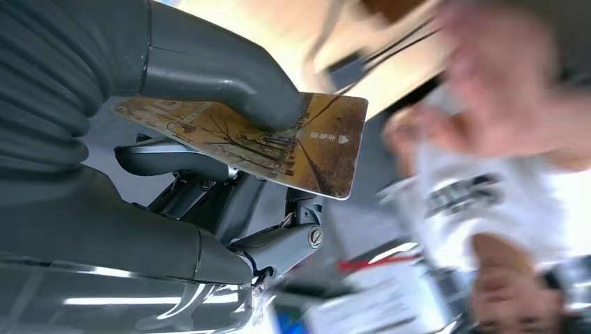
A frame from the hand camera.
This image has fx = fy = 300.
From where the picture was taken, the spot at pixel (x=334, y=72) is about 474 mm away.
